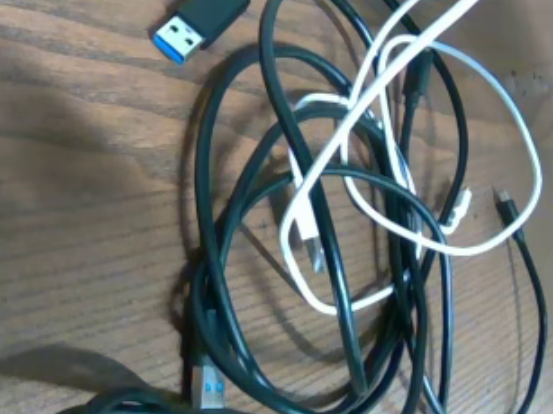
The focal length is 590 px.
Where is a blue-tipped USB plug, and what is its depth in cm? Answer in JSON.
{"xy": [215, 4], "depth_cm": 19.4}
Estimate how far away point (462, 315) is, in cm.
31.0
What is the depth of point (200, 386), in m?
0.176
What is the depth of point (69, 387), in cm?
15.3
